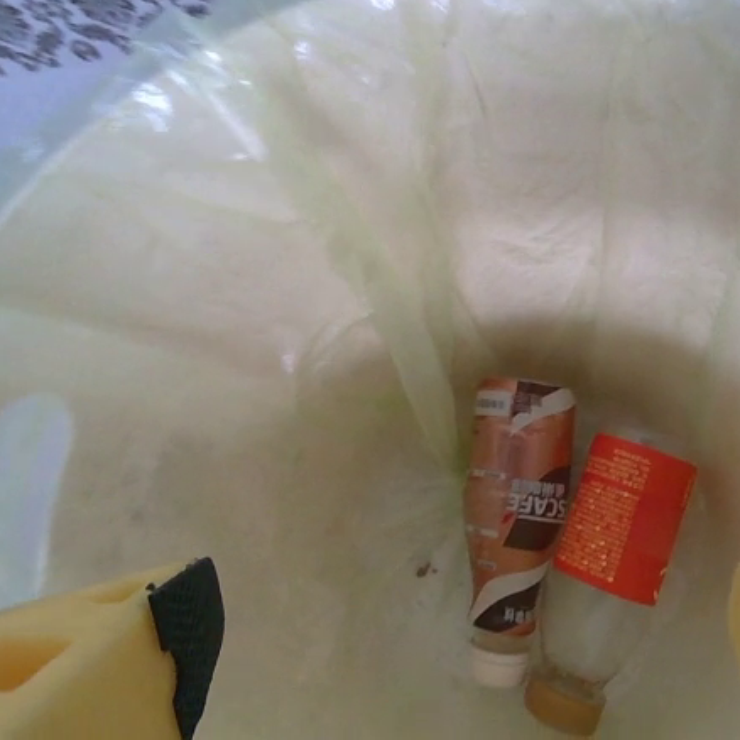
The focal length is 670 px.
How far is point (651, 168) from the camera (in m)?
0.213
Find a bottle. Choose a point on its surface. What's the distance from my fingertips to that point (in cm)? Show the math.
Where the fingertips would meet: pixel (474, 592), depth ≈ 9.3 cm
Bottle: pixel (617, 541), depth ≈ 33.1 cm
Ahead = object depth − fingertip depth = 33.1 − 9.3 = 23.8 cm
Right of the fingertips ≈ 7.3 cm
Down from the fingertips ≈ 6.4 cm
Straight-line distance = √(ahead² + right² + down²) = √(23.8² + 7.3² + 6.4²) = 25.7 cm
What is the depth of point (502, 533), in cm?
34.7
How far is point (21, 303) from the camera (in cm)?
17.4
